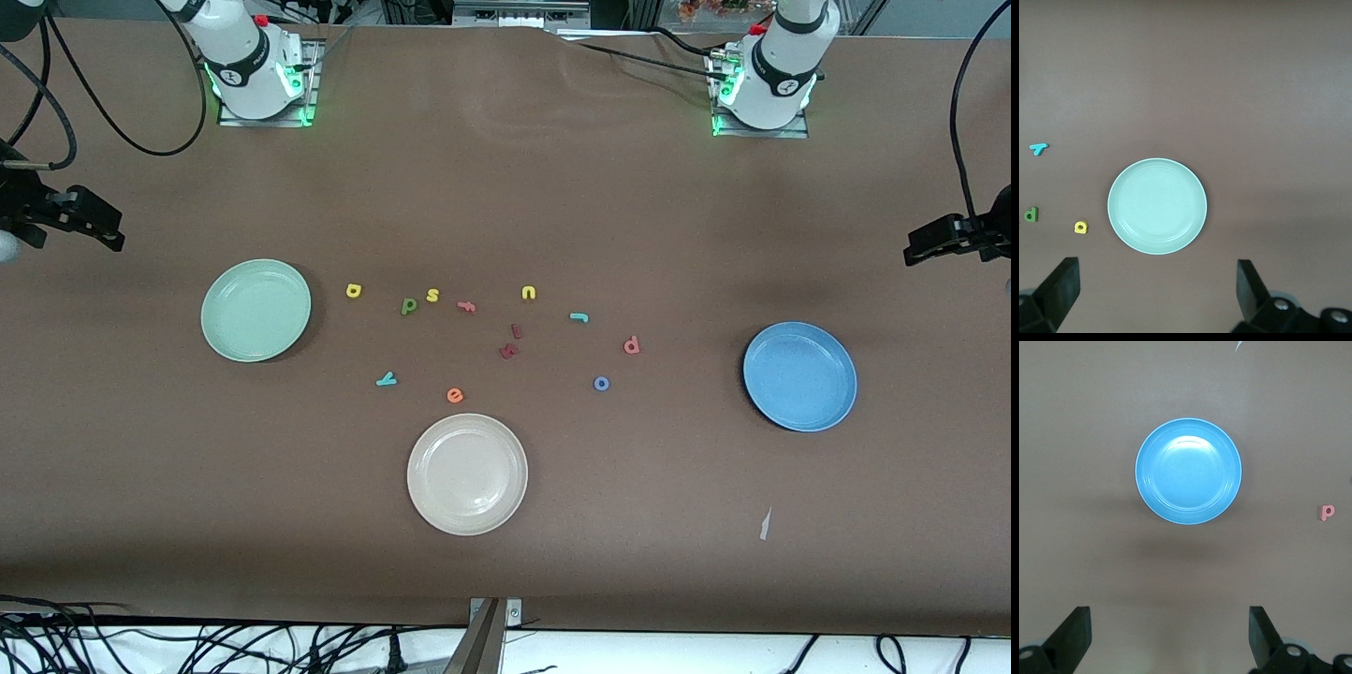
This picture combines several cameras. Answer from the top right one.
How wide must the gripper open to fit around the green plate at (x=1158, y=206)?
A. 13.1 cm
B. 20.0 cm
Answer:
B.
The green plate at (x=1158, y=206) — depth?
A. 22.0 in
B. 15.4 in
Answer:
A.
